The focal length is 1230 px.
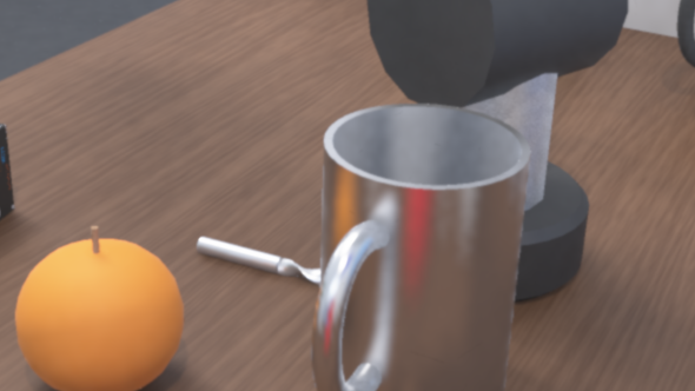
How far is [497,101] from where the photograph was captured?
1.676ft

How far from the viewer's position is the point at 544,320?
0.525m

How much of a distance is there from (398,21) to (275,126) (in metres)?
0.201

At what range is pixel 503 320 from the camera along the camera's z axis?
445mm

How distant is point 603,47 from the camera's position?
0.524 m

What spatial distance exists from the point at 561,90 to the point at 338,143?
1.138 ft

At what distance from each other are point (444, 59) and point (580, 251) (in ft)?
0.383

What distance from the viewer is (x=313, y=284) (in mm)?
546

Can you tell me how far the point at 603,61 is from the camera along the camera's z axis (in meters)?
0.812

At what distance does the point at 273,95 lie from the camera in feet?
2.426

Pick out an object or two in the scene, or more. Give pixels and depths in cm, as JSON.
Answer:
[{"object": "mug", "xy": [417, 269], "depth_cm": 41.7}]

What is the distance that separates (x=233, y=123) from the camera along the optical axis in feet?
2.302

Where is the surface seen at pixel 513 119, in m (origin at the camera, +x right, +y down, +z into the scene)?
(0.069, -0.032, 0.515)

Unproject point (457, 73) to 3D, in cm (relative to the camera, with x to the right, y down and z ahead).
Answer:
(4.4, -4.9, 49.2)
